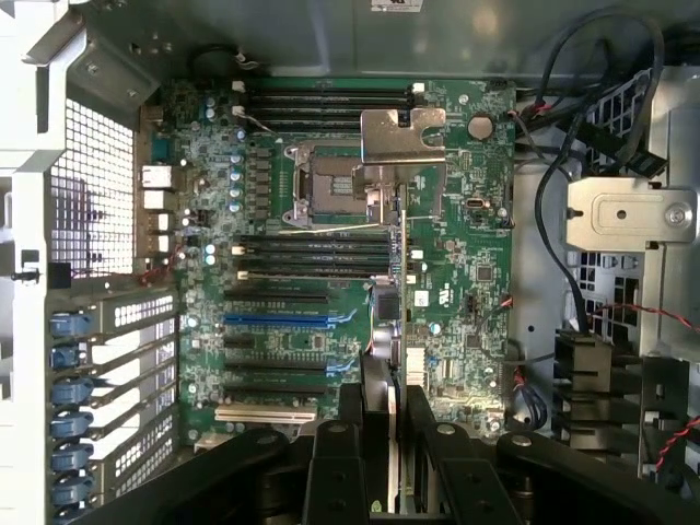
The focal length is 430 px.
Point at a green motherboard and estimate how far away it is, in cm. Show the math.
Location: (280, 322)
Endpoints: (182, 260), (510, 260)
Span in the image = 510 - 182 = 328 px
Physical span ≈ 28.0 cm
Distance = focal length × physical span / span in the image = 430 × 28.0 / 328 = 36.7 cm
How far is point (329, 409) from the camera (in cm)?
37.1
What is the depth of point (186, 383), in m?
0.378
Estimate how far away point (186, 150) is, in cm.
36.9
